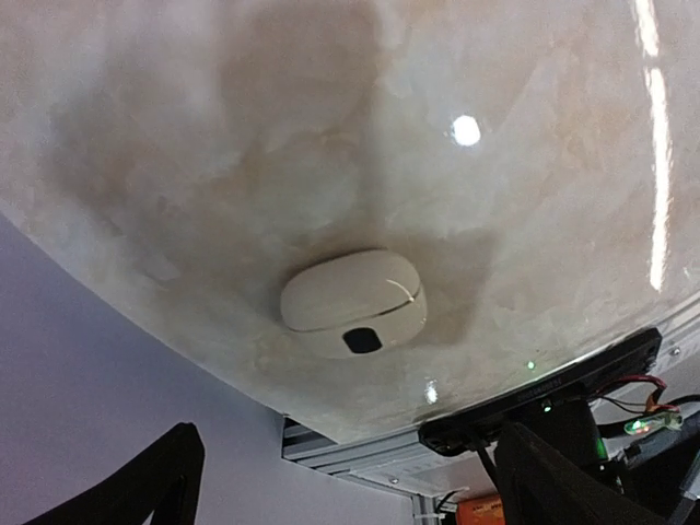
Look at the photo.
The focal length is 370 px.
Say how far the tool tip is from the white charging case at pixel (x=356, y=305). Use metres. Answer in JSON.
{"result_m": 0.051}
